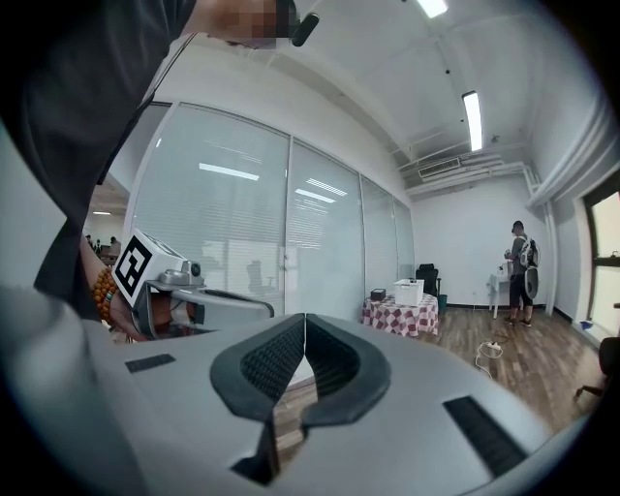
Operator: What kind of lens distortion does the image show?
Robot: Curved, fisheye-style distortion
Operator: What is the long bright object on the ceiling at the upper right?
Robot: A strip light
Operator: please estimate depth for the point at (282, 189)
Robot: 1.195 meters
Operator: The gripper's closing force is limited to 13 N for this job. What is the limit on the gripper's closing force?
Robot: The closing force is limited to 13 N.
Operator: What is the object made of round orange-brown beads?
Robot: It is a beaded bracelet worn on a person's wrist.
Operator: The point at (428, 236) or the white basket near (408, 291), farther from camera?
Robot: the point at (428, 236)
